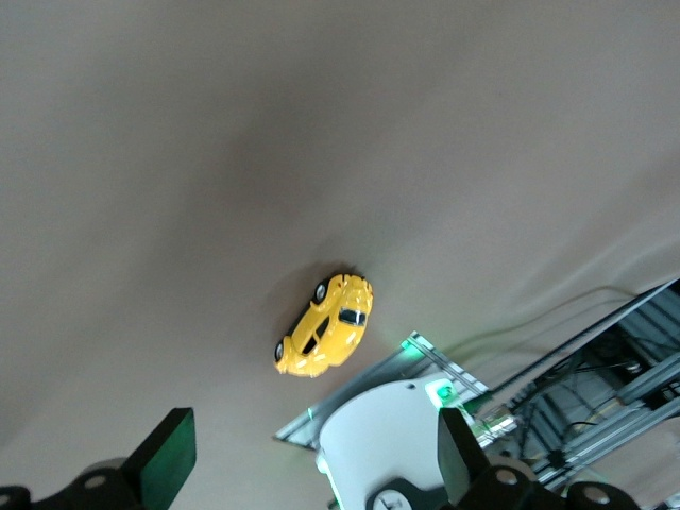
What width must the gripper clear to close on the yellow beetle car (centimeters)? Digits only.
5.1

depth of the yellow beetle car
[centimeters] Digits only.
31.3

